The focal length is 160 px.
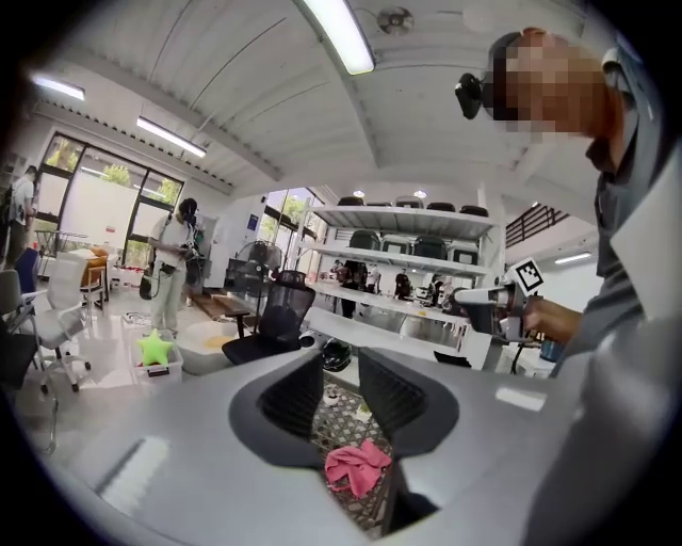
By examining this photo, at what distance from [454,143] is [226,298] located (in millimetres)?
4534

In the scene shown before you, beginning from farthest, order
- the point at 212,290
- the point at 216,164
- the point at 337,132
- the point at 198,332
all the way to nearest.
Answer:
the point at 212,290, the point at 216,164, the point at 337,132, the point at 198,332

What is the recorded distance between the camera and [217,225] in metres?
3.16

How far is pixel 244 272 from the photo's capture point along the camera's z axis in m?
3.10

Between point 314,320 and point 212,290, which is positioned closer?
point 314,320

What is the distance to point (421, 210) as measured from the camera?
1.25 metres

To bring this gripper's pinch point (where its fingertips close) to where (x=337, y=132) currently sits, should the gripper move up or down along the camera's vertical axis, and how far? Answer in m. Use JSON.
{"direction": "up", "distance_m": 1.767}

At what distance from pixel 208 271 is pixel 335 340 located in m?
3.28

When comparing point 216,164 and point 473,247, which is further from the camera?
point 216,164

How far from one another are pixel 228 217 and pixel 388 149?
12.856ft

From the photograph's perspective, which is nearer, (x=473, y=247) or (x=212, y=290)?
(x=473, y=247)

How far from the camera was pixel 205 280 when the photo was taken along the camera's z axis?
2969 mm

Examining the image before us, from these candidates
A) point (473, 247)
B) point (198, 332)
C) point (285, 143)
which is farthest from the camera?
point (285, 143)

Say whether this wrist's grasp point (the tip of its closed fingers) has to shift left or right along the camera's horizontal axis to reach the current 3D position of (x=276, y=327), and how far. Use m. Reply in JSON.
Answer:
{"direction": "left", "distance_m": 0.619}

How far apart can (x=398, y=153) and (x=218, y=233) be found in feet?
13.30

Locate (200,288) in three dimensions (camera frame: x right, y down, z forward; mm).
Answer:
(-3143, 410, 2892)

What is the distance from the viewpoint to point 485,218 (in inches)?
40.59

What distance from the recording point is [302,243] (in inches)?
66.81

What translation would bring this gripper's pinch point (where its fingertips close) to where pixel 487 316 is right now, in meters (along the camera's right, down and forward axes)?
(0.291, 0.041, 0.145)

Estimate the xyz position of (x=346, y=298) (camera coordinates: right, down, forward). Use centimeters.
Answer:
(4.6, 25.5, 144.7)

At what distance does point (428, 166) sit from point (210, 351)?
320.3 centimetres

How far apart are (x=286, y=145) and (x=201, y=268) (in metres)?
3.06

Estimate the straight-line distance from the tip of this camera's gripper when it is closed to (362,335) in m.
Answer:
1.59

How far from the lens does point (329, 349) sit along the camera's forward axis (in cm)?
164.4

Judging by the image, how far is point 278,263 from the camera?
523.3 cm

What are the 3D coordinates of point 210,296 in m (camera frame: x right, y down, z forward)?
(-2.845, 0.583, 2.886)

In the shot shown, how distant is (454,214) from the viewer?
3.732ft
